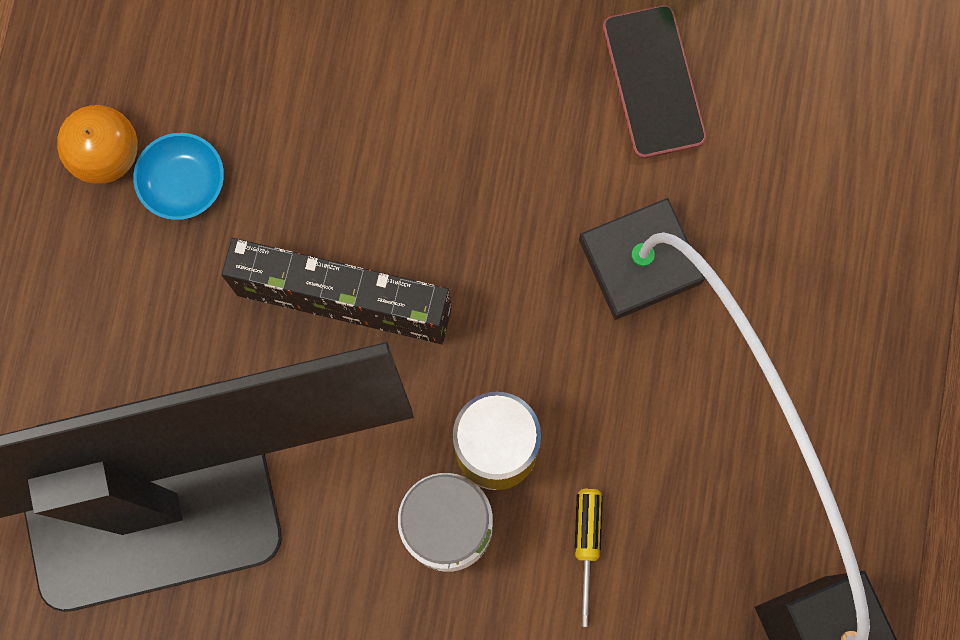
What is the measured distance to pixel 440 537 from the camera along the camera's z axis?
127.2 centimetres

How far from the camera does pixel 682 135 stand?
1438 millimetres

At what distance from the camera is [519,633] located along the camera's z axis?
4.455 feet

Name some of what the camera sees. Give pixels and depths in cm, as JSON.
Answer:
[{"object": "phone", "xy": [654, 81], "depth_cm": 144.9}, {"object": "screwdriver", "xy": [588, 537], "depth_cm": 135.2}]

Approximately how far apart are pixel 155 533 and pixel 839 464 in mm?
617

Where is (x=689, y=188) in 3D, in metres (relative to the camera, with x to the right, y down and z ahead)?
(0.196, -0.123, 1.437)

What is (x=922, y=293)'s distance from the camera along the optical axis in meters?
1.42

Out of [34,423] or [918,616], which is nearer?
[34,423]

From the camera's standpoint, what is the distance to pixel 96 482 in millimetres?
1107

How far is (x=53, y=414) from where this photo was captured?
4.591 ft

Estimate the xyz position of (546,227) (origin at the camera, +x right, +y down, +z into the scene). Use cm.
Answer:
(6.2, -8.6, 143.0)

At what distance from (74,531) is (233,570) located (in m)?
0.15

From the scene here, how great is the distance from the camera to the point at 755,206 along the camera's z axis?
1.43 metres

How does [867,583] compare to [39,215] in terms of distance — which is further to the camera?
[39,215]

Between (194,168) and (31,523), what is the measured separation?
1.171 feet

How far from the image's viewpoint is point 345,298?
1.33m

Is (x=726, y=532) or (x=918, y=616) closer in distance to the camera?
(x=726, y=532)

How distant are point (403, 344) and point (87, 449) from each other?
41.2cm
